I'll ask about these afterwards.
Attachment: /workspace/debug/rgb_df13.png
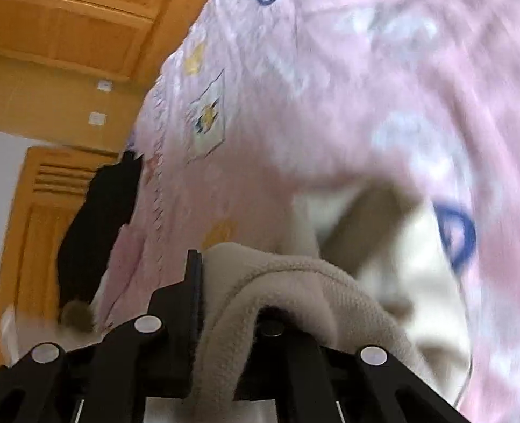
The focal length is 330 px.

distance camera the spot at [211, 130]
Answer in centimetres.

68.2 centimetres

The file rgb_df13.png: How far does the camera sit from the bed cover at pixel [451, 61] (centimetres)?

25.2 centimetres

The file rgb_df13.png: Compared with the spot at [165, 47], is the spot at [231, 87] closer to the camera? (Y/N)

Y

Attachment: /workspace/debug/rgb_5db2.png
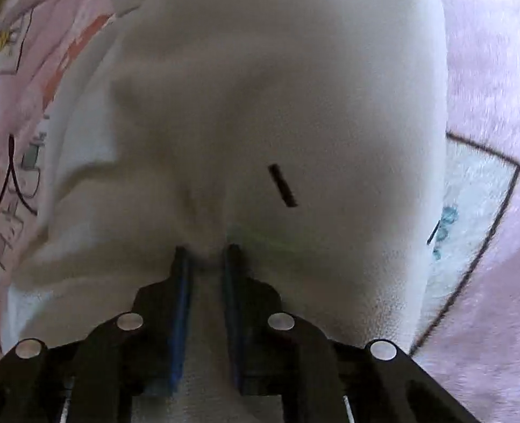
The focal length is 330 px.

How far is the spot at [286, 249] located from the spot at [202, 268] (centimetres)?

3.2 centimetres

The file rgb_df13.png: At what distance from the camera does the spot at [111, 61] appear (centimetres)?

162.1 centimetres

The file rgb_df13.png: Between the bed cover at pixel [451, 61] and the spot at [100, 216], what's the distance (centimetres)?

117.9 centimetres

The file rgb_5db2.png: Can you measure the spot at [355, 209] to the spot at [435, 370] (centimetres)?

8.4 centimetres

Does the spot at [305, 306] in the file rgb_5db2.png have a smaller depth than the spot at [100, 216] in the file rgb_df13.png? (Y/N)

Y

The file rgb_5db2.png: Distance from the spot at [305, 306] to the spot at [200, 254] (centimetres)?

4.4 centimetres

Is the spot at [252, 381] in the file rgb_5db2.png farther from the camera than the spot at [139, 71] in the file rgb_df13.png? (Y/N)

N

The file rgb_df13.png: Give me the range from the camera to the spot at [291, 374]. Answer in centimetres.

6.7 centimetres

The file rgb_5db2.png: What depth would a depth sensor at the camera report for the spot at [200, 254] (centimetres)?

12.3 centimetres

